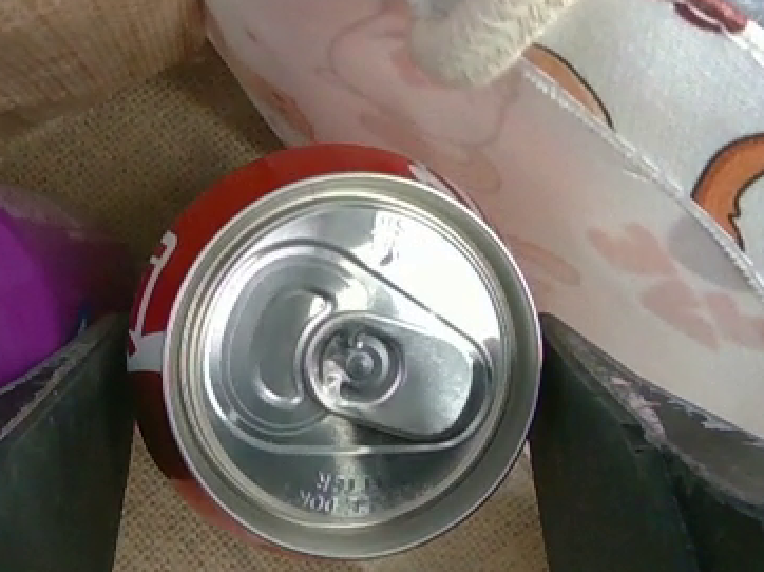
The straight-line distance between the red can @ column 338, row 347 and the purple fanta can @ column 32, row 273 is 4.5 centimeters.
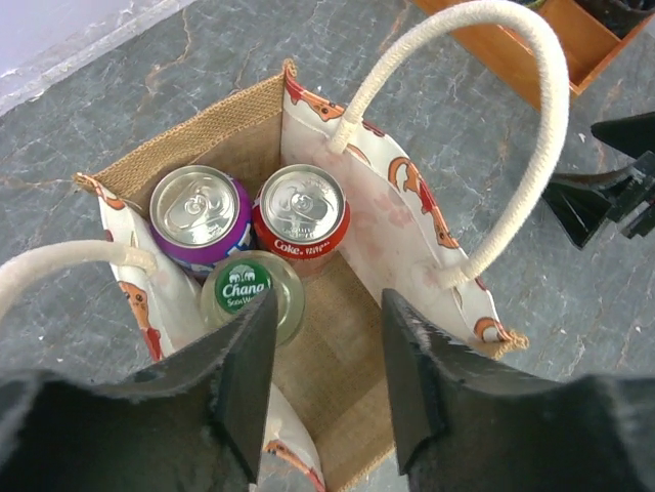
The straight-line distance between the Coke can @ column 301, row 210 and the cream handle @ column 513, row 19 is 14.8 centimeters.
